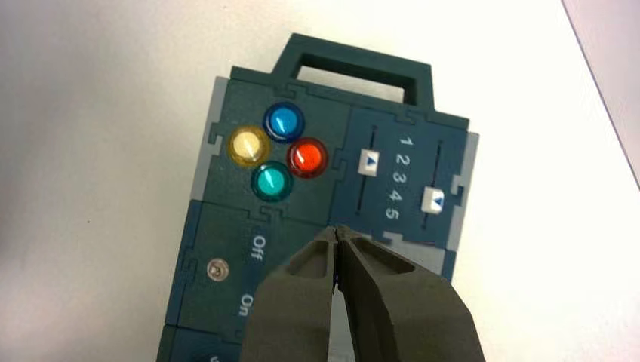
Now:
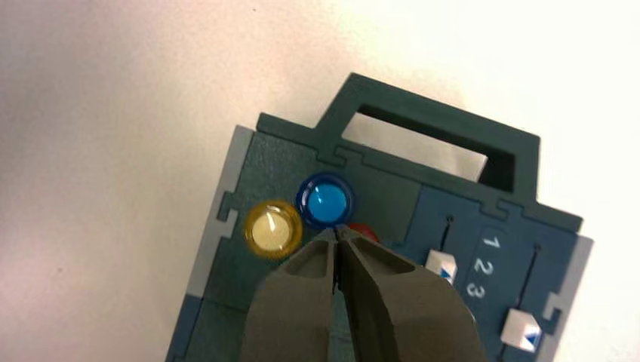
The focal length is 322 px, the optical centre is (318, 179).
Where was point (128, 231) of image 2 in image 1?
[141, 185]
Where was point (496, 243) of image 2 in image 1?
[409, 142]
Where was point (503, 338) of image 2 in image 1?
[423, 208]
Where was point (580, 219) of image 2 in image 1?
[467, 119]
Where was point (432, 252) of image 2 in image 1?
[362, 149]
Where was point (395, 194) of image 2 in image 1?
[332, 113]
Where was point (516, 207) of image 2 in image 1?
[421, 115]
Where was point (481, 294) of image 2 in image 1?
[403, 180]
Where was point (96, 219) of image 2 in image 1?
[115, 178]
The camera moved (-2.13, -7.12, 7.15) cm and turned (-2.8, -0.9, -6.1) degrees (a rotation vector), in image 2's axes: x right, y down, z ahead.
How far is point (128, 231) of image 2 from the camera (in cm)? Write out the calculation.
Same point in image 1: (141, 185)
Lens distortion: small
Corrected for the turn = (141, 185) rotated by (2.8, 0.9, 6.1) degrees = (148, 151)
Disparity in y = 151 - 231 = -80 px
Pixels from centre = 151 - 179 = -28 px
Depth = (focal length * move down - pixels from centre * move ahead) / disparity = (322 * (-7.12) - (-28) * 7.15) / (-80) = (-2292.64 - (-200.2)) / (-80) = -2092.44 / (-80) = 26.2 cm
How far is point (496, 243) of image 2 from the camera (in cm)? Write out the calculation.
Same point in image 1: (409, 142)
Lens distortion: small
Corrected for the turn = (409, 142) rotated by (2.8, 0.9, 6.1) degrees = (419, 136)
Disparity in y = 136 - 243 = -107 px
Pixels from centre = 136 - 179 = -43 px
Depth = (focal length * move down - pixels from centre * move ahead) / disparity = (322 * (-7.12) - (-43) * 7.15) / (-107) = (-2292.64 - (-307.45)) / (-107) = -1985.19 / (-107) = 18.6 cm
